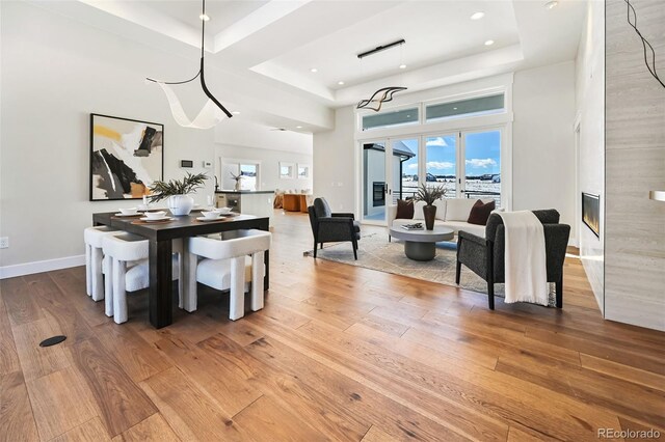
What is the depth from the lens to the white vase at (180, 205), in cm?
294.3
